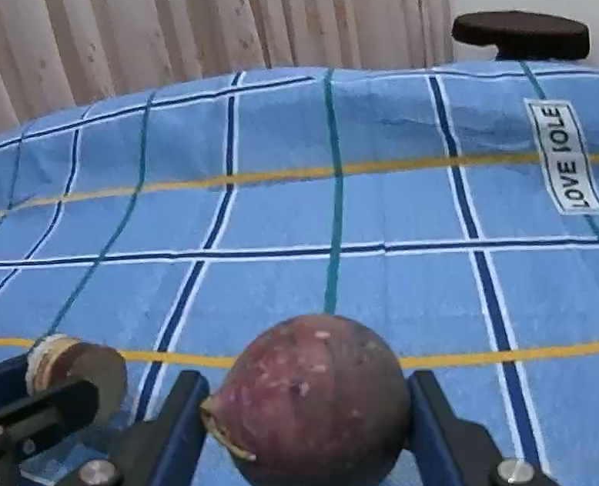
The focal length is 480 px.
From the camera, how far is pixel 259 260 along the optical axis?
26.0 centimetres

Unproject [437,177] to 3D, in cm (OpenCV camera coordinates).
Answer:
(8.8, -4.3, 29.2)

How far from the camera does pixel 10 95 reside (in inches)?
35.71

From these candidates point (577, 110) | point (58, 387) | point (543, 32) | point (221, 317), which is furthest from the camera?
point (543, 32)

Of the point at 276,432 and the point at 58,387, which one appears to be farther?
the point at 58,387

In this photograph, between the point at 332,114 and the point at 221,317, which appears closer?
the point at 221,317

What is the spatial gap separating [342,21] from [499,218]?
1.676 m

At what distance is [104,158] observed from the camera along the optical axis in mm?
373

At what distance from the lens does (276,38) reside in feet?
4.684

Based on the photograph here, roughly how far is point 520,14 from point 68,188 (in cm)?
218.9

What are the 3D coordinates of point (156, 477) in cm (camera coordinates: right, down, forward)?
(-2.6, 4.2, 7.4)

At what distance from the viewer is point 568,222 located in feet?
0.796

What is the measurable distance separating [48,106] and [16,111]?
8.0 cm

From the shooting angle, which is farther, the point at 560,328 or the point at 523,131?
the point at 523,131

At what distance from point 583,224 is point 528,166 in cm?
5.8

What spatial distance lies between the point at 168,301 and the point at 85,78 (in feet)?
3.460

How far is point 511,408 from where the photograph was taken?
0.154 m

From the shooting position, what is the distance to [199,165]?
1.131ft

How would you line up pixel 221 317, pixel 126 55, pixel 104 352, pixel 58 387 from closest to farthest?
pixel 58 387
pixel 104 352
pixel 221 317
pixel 126 55

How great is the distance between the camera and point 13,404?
121 millimetres

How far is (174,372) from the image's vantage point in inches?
7.82

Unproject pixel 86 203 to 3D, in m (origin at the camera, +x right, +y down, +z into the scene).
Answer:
(-0.172, -0.033, 0.354)

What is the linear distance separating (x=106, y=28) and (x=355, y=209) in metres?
1.128
